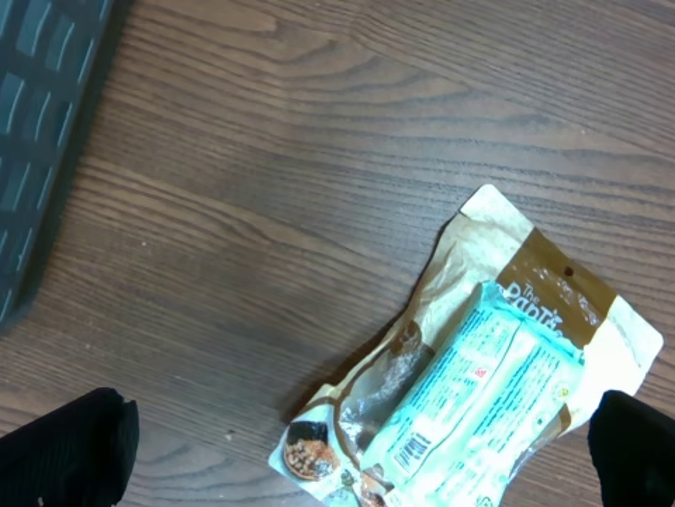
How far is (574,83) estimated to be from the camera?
0.963 feet

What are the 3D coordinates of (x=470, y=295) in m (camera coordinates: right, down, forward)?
(0.080, 0.025, 0.273)

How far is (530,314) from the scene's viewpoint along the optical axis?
0.273 metres

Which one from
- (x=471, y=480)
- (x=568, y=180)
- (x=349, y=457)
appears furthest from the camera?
(x=568, y=180)

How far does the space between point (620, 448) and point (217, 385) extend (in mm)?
266

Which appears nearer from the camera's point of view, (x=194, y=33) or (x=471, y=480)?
(x=471, y=480)

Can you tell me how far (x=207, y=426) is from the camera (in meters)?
0.308

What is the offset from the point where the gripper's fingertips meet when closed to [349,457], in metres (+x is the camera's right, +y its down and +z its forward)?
(0.006, 0.090, 0.182)

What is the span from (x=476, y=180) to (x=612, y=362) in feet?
0.466

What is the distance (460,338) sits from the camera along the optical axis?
25.7cm

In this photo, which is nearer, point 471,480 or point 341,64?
point 471,480

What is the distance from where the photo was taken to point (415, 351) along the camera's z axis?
0.272 m

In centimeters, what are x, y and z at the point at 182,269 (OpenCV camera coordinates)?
(-10.2, 1.1, 30.3)

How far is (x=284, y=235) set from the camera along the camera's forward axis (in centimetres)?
30.1

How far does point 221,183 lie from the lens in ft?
0.981

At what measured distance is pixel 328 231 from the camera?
0.984 ft

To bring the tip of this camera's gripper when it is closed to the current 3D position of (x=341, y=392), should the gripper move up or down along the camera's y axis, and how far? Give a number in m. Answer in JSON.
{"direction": "down", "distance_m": 0.054}

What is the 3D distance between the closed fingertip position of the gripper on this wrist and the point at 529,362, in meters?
0.189

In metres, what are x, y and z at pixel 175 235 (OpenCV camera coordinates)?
(-0.106, -0.011, 0.301)

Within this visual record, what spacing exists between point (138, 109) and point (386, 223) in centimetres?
17.6

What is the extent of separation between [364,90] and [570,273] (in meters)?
0.177

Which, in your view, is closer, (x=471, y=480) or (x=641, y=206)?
(x=471, y=480)

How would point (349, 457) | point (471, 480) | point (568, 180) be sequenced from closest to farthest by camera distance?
point (471, 480) → point (349, 457) → point (568, 180)

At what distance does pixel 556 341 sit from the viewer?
0.840 ft

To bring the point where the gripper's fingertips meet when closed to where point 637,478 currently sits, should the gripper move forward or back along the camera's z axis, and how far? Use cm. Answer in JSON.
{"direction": "back", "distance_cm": 1.7}

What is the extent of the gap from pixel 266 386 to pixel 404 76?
22.3 cm

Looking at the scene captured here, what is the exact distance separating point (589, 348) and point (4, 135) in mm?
332
